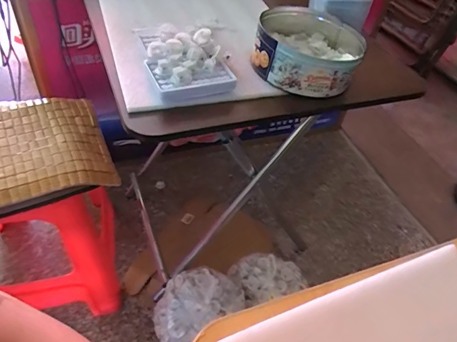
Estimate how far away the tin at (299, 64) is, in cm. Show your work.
Opposite edges: (252, 52), (365, 52)
Actual span: about 20.2 cm
Apparent span = 365 - 252 = 113 px
Focal length: about 380 px
Depth = focal length * actual span / apparent span = 380 * 20.2 / 113 = 67.9 cm
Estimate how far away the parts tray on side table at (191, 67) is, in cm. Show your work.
Opposite edges: (133, 29), (234, 87)
Actual span: about 19.5 cm
Apparent span = sqrt((234 - 133)^2 + (87 - 29)^2) = 116 px
Depth = focal length * actual span / apparent span = 380 * 19.5 / 116 = 63.9 cm
